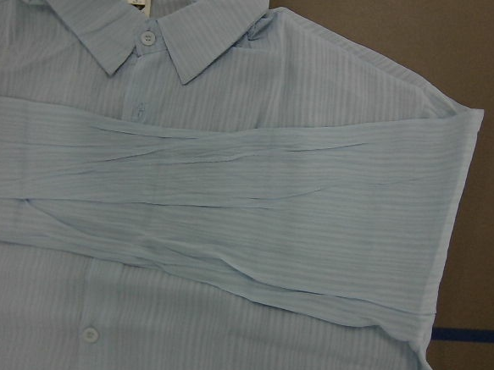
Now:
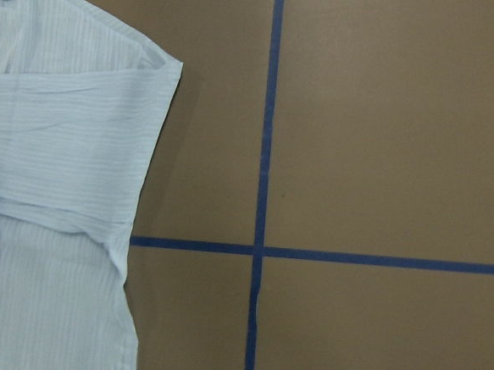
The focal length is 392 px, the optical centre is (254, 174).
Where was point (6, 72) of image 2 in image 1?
[256, 126]
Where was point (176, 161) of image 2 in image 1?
[477, 232]
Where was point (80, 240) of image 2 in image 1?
[366, 335]
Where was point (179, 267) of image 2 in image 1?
[493, 368]
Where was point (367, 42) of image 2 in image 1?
out of view
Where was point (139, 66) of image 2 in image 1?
[422, 115]
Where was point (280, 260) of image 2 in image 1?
out of view
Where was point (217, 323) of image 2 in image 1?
out of view
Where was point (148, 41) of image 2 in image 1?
[429, 85]
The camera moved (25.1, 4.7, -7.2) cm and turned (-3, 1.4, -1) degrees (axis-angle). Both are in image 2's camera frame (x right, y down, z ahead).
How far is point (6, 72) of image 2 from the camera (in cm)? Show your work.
In image 1: (256, 126)
Lens distortion: small
Without the rotation = (256, 126) rotated by (3, -1.4, 1) degrees = (247, 105)
Disparity in x = 247 - 6 = 241 px
Pixels from centre = 247 - 254 = -7 px
Depth = (focal length * move right - pixels from centre * move ahead) / disparity = (392 * 25.1 - (-7) * (-7.2)) / 241 = (9839.2 - 50.4) / 241 = 9788.8 / 241 = 40.6 cm
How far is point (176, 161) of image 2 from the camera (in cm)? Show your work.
In image 1: (477, 232)
Lens distortion: small
Without the rotation = (477, 232) rotated by (3, -1.4, 1) degrees = (462, 214)
Disparity in x = 462 - 176 = 286 px
Pixels from centre = 462 - 254 = 208 px
Depth = (focal length * move right - pixels from centre * move ahead) / disparity = (392 * 25.1 - 208 * (-7.2)) / 286 = (9839.2 - (-1497.6)) / 286 = 11336.8 / 286 = 39.6 cm
